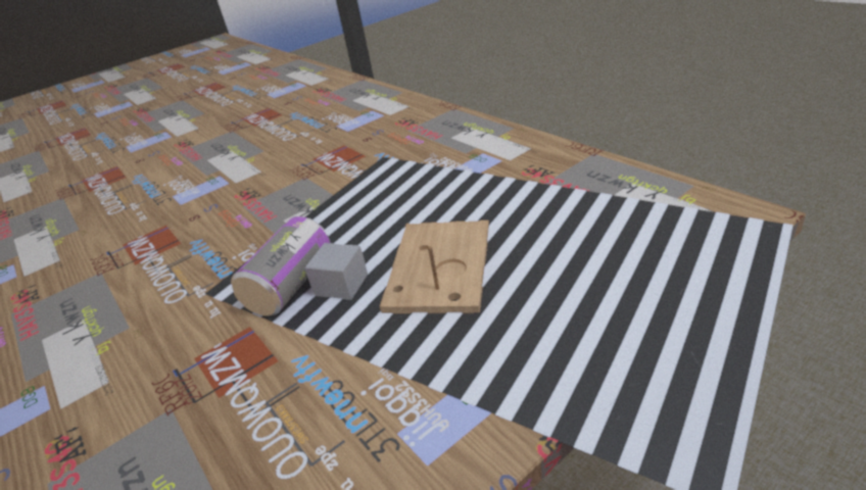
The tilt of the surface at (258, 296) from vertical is 0 degrees.
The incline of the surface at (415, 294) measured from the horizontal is 0 degrees.
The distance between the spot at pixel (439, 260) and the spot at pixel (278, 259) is 19 cm.
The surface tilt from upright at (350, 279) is 1 degree.
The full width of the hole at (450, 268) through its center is 4 cm.
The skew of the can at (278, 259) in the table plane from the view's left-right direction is 69 degrees.
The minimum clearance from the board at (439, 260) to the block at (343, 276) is 3 cm.
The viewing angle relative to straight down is 55 degrees.
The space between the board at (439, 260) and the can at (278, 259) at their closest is 9 cm.
